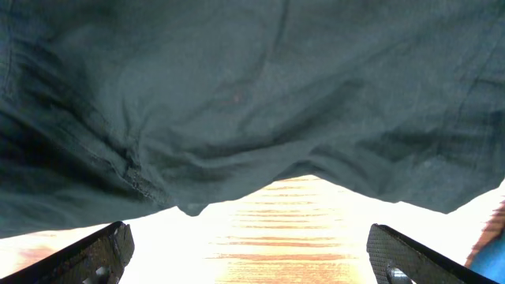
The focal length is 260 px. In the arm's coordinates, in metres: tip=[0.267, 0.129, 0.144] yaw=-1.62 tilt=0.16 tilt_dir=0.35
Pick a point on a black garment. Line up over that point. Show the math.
Black garment: pixel (179, 102)
Spot straight below the gripper: (261, 132)
Error right in the picture ≈ -0.077 m
Error up in the picture ≈ 0.028 m
Picture right, in the arm's axes = (cos(yaw), sin(yaw)) = (cos(-1.62), sin(-1.62)) = (-0.049, -0.999)
Picture up, in the arm's axes = (-sin(yaw), cos(yaw)) = (0.999, -0.049)
Move = error right × picture right + error up × picture up = -0.077 × (-0.049, -0.999) + 0.028 × (0.999, -0.049) = (0.032, 0.076) m
New position = tip + move = (0.267, 0.129) + (0.032, 0.076) = (0.299, 0.205) m
Length of the move = √(0.032² + 0.076²) = 0.082 m
Lined up already (within 0.02 m)? 0.082 ≥ 0.02, so no
